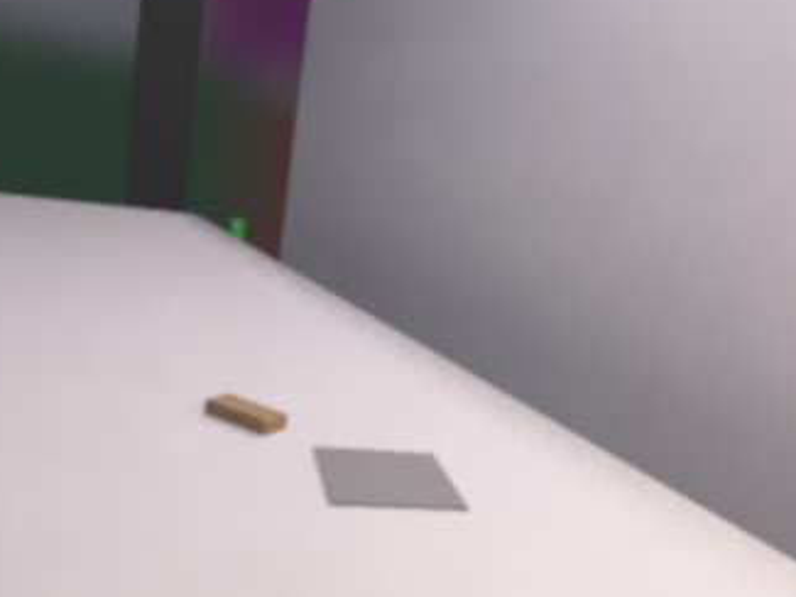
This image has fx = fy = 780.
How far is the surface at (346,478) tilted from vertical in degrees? 90
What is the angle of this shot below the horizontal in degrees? 10
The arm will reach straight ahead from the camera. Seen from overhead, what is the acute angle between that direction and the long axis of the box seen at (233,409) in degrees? 61
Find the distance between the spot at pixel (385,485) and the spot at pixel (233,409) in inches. 5.5
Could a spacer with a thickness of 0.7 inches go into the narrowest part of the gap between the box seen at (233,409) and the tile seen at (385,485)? Yes
